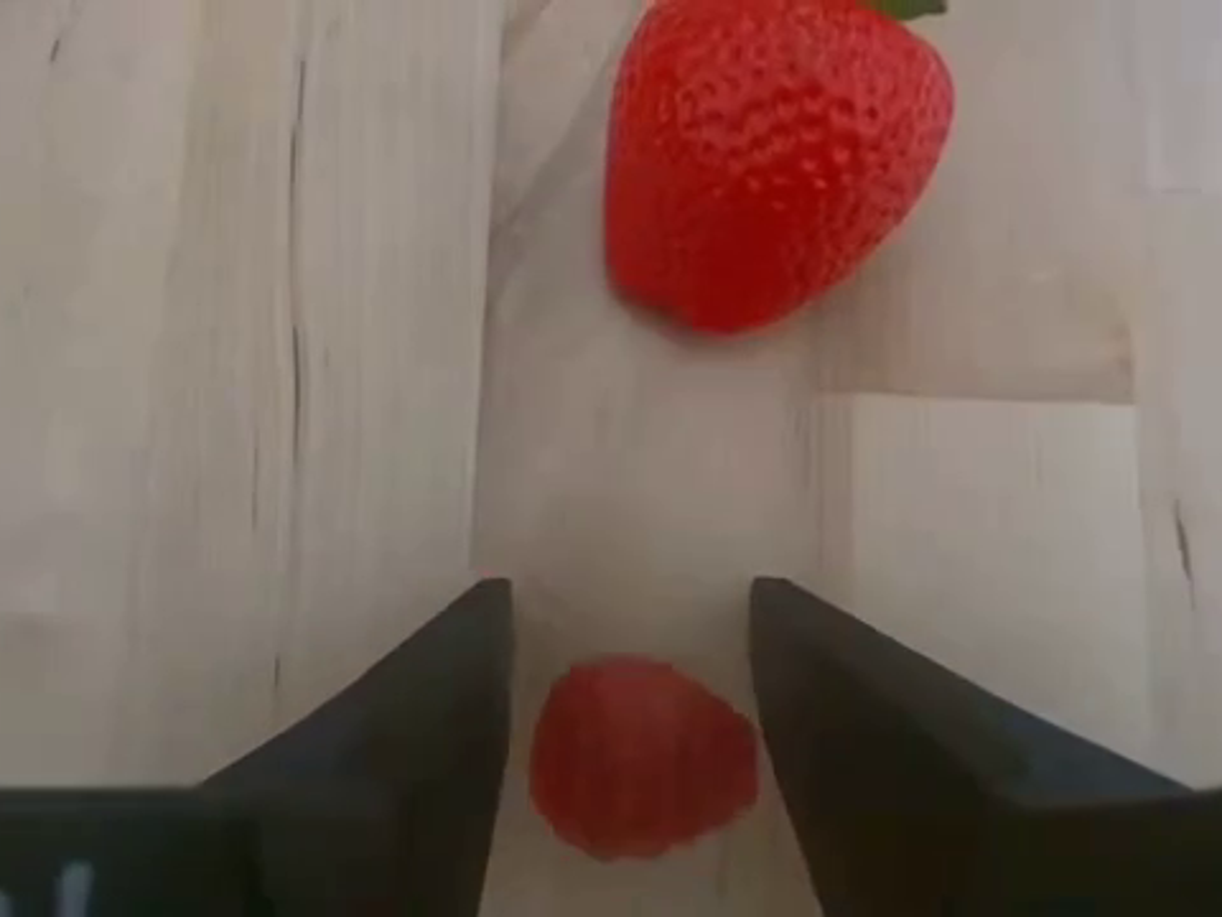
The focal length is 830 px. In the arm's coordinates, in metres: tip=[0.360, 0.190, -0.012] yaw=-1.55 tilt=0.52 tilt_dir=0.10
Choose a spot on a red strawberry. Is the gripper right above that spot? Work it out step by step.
Red strawberry: at (777, 154)
Where the gripper would land: (645, 604)
Error right in the image ≈ 0.013 m
Error up in the image ≈ 0.048 m
Image right, in the arm's axes = (cos(yaw), sin(yaw)) = (cos(-1.55), sin(-1.55)) = (0.021, -1.000)
Image up, in the arm's axes = (-sin(yaw), cos(yaw)) = (1.000, 0.021)
Move = error right · image right + error up · image up = 0.013 · (0.021, -1.000) + 0.048 · (1.000, 0.021) = (0.048, -0.012) m
New position = tip + move = (0.360, 0.190) + (0.048, -0.012) = (0.408, 0.178) m
Distance to move = √(0.048² + (-0.012)²) = 0.049 m
Lined up (within 0.02 m)? 0.049 ≥ 0.02, so no
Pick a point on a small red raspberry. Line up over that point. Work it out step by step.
Small red raspberry: at (642, 760)
Where the gripper would land: (645, 604)
Error right in the image ≈ -0.001 m
Error up in the image ≈ -0.019 m
Image right, in the arm's axes = (cos(yaw), sin(yaw)) = (cos(-1.55), sin(-1.55)) = (0.021, -1.000)
Image up, in the arm's axes = (-sin(yaw), cos(yaw)) = (1.000, 0.021)
Move = error right · image right + error up · image up = -0.001 · (0.021, -1.000) + (-0.019) · (1.000, 0.021) = (-0.019, 0.001) m
New position = tip + move = (0.360, 0.190) + (-0.019, 0.001) = (0.341, 0.191) m
Distance to move = √((-0.019)² + 0.001²) = 0.019 m
Lined up already (within 0.02 m)? 0.019 < 0.02, so yes
